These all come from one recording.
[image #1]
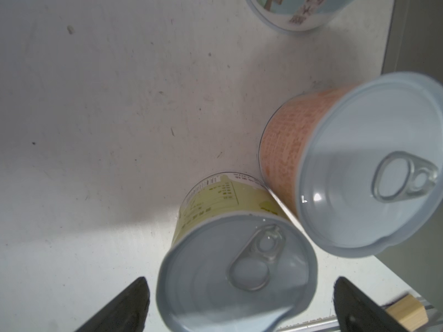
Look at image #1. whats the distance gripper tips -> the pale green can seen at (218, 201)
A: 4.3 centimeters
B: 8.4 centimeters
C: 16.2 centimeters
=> A
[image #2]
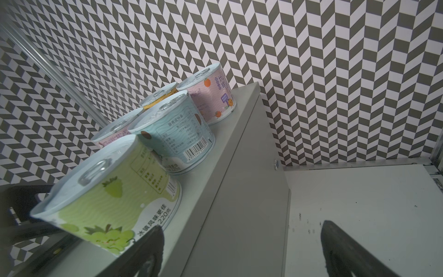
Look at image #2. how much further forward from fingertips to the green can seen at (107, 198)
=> 1.1 centimeters
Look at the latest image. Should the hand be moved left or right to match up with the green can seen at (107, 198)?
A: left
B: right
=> A
